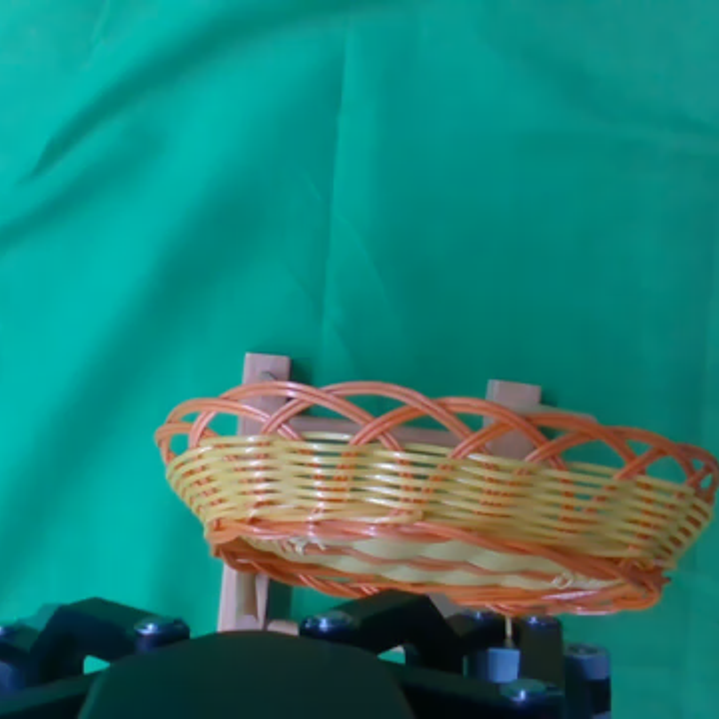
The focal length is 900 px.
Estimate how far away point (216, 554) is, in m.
0.338
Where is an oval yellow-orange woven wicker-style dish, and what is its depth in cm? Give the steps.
Location: (354, 512)
Edges: (167, 469), (705, 526)
Apparent size = sqrt((705 - 167)^2 + (526 - 469)^2) = 541 px
Actual size: about 19.1 cm
Distance = focal length * actual size / apparent size = 900 * 19.1 / 541 = 31.8 cm
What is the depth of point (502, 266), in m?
0.427
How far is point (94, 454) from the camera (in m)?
0.423
